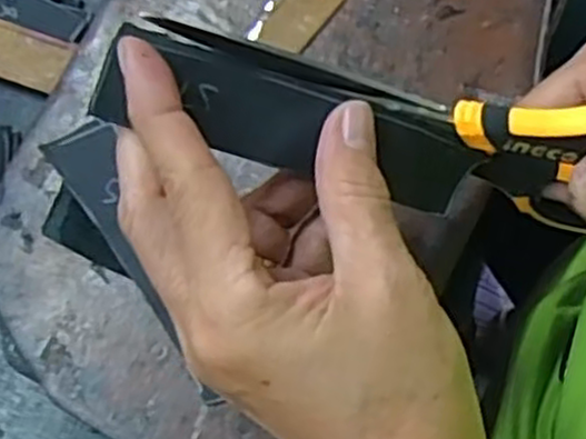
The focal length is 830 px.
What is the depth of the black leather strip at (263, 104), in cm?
25.4
